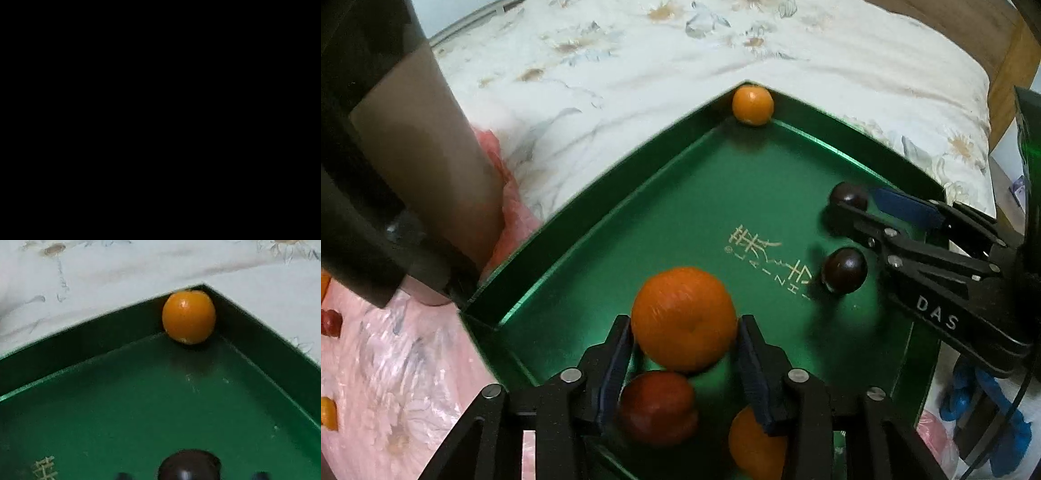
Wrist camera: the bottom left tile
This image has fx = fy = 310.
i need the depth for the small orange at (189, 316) 19.8 centimeters
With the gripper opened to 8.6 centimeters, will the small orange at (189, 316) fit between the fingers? yep
